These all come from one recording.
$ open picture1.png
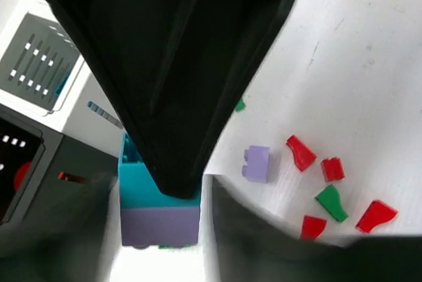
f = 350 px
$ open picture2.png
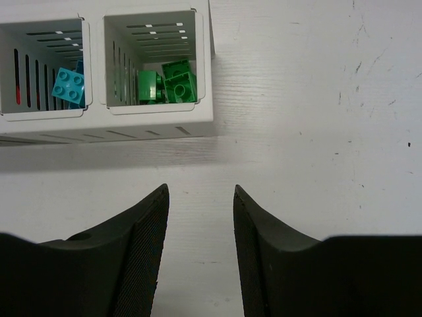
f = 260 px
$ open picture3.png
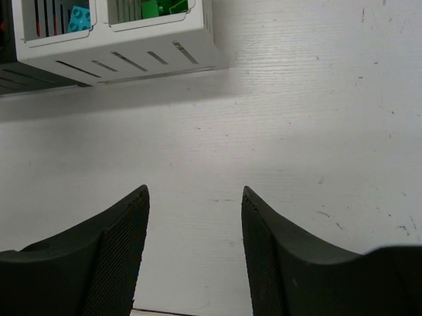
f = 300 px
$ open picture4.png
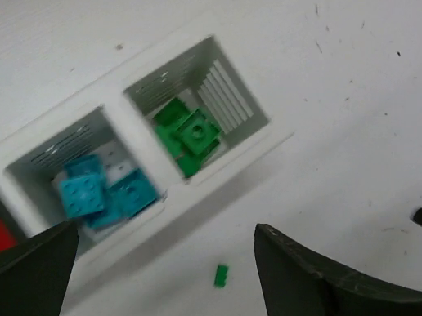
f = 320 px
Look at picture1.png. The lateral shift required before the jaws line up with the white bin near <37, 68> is 132 millimeters to the left.
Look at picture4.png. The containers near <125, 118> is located 95 millimeters from the end effector's fingertips.
